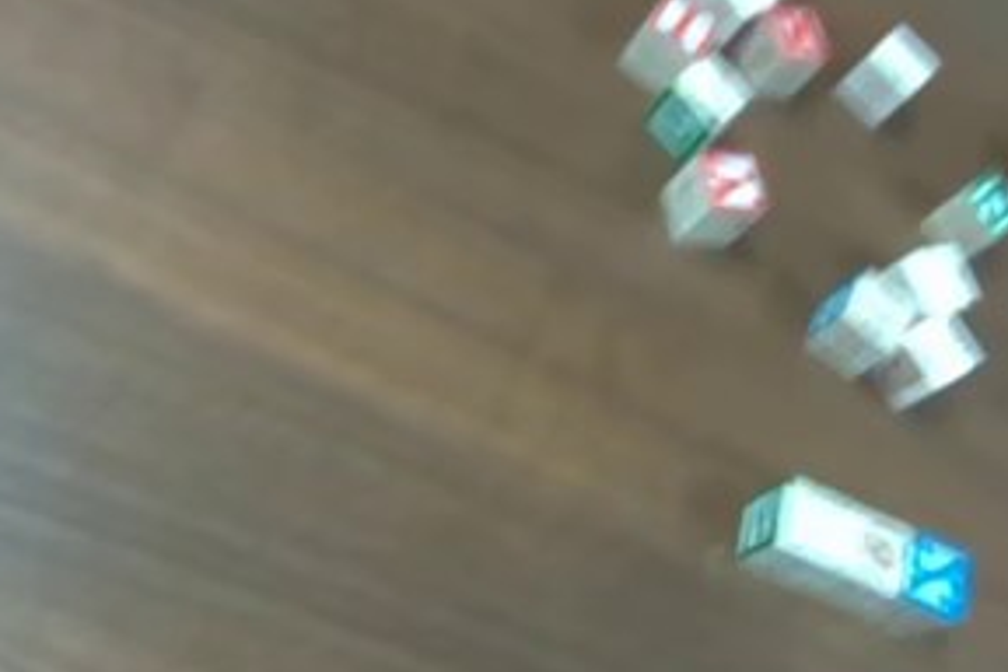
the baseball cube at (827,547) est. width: 4.2 cm
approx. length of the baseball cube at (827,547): 9.9 cm
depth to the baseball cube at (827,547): 44.7 cm
